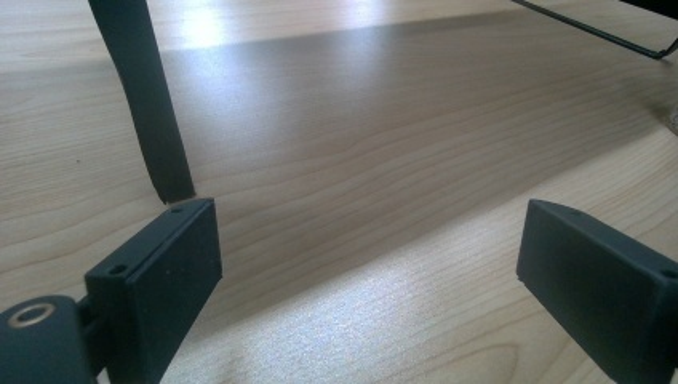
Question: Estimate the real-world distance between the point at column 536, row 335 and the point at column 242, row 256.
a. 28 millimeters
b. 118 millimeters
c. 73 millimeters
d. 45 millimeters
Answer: b

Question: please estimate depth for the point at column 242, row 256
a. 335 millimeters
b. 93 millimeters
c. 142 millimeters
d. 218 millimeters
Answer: c

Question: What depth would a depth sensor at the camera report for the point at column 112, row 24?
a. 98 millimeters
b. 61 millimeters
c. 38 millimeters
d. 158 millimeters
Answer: a

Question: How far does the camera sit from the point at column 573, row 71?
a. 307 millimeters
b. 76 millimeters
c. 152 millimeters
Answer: a

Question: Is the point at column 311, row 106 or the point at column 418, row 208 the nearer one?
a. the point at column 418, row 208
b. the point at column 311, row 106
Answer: a

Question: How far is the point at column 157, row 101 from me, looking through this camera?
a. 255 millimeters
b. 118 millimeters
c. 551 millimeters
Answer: b

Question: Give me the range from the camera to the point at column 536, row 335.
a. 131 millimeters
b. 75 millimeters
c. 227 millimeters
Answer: a

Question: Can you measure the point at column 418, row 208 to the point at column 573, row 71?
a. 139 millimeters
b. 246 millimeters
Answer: b

